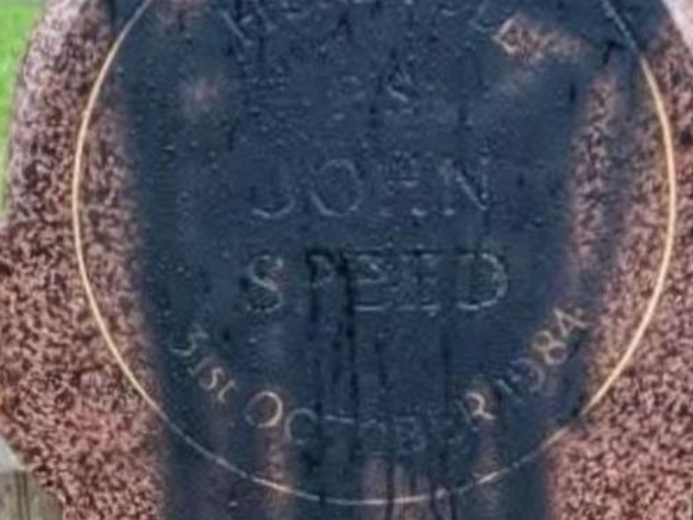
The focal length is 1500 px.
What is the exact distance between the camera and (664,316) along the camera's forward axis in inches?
81.7

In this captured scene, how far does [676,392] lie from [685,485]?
155mm

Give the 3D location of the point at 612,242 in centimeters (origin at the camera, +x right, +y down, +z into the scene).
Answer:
(36, -2, 205)

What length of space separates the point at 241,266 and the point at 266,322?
3.5 inches

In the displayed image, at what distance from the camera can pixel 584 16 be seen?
196 centimetres

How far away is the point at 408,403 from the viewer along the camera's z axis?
7.04 feet

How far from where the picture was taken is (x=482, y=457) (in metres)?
2.16

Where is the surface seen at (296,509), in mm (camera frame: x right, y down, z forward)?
(-72, 362, 2196)

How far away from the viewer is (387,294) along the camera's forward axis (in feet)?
6.90

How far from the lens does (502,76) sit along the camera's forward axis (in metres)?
1.99

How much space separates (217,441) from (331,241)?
0.34m

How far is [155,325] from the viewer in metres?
2.10

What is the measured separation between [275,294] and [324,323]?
0.27ft

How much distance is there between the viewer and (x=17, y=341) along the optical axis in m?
2.11

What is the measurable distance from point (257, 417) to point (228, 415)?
0.14 ft

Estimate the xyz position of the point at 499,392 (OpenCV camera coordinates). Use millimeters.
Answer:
(217, 187, 2131)

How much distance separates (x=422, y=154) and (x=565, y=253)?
24 cm

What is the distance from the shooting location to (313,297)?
6.90 ft
